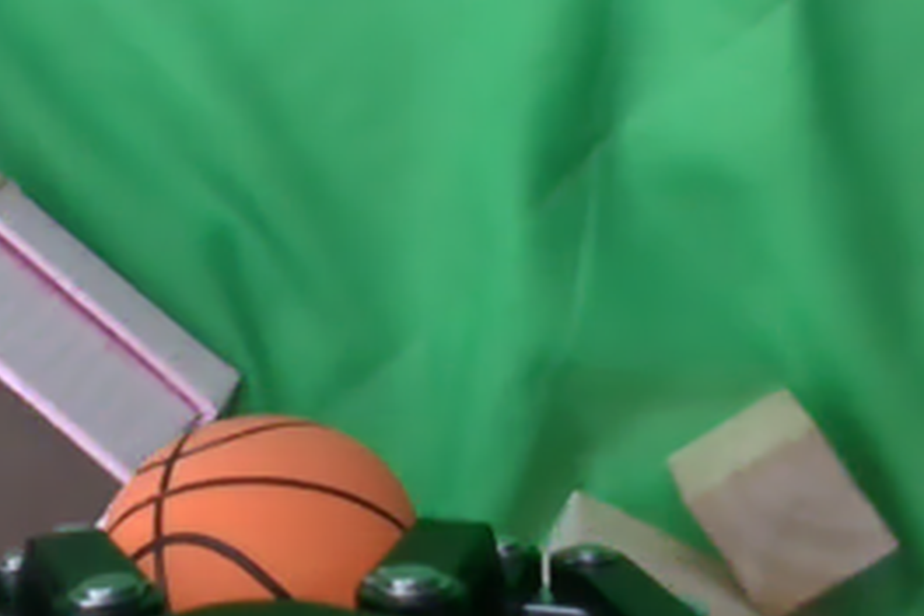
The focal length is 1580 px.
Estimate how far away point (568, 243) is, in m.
0.347
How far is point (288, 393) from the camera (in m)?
0.361
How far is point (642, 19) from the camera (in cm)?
34.3
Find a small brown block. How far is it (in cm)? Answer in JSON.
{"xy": [792, 526], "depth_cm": 32.2}
